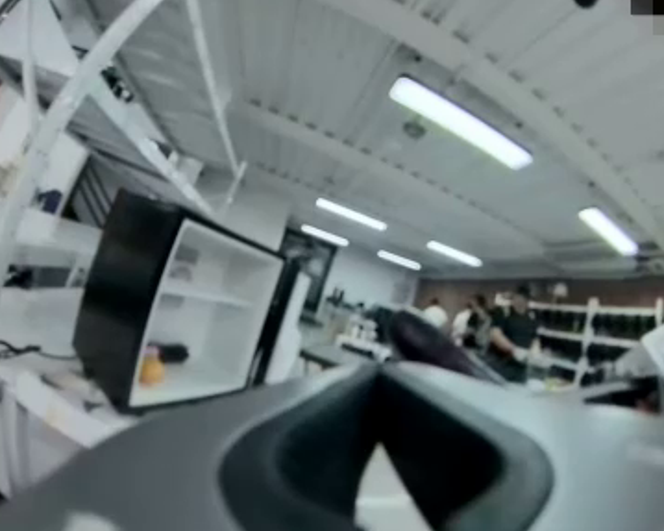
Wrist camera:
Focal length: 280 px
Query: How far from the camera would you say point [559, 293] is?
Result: 357.4 cm.
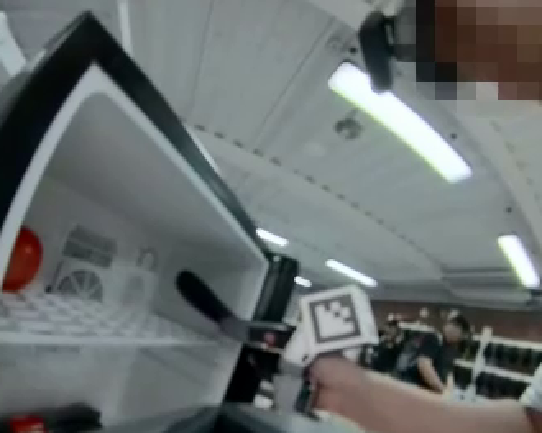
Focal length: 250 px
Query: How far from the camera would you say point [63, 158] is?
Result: 18.6 cm.
